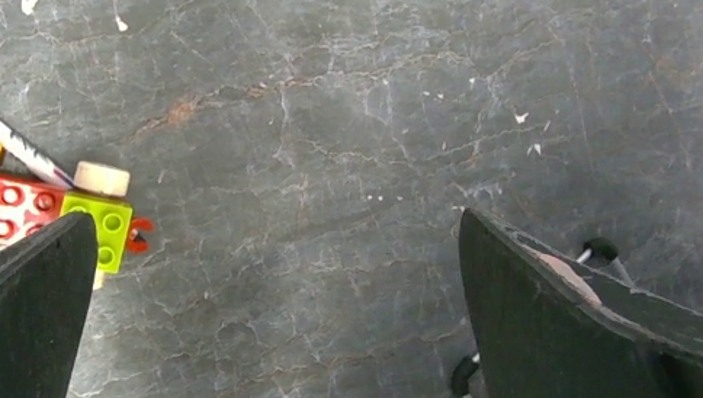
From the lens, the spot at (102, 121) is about 32 cm away.
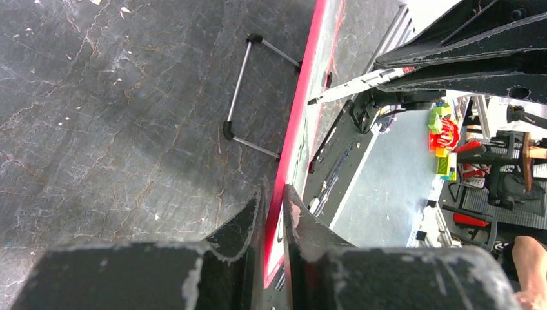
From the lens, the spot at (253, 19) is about 40 cm away.
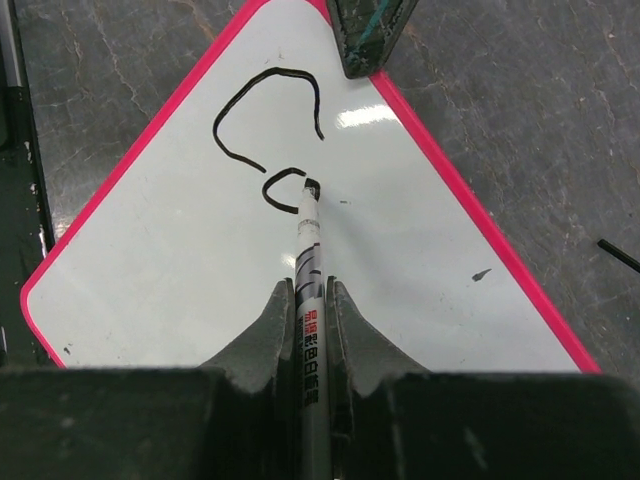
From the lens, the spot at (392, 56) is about 40 cm away.
